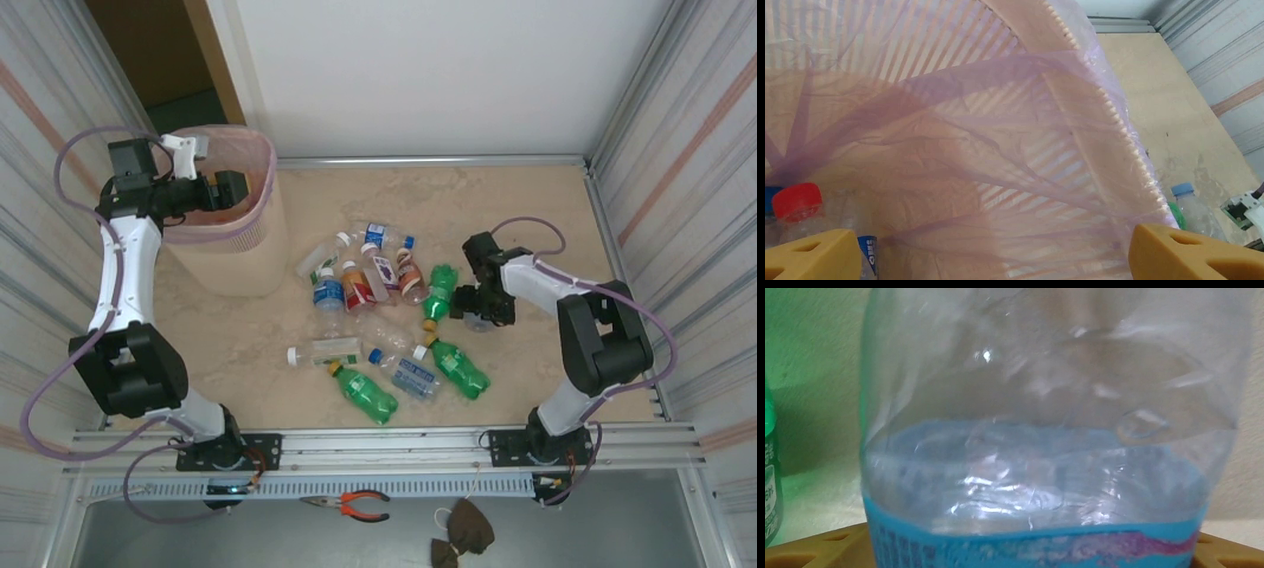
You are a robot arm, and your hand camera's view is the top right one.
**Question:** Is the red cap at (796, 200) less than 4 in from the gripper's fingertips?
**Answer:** no

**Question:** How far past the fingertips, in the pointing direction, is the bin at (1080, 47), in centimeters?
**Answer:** approx. 6.3 cm

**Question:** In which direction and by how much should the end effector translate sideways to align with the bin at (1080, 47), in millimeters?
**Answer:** right: 35 mm

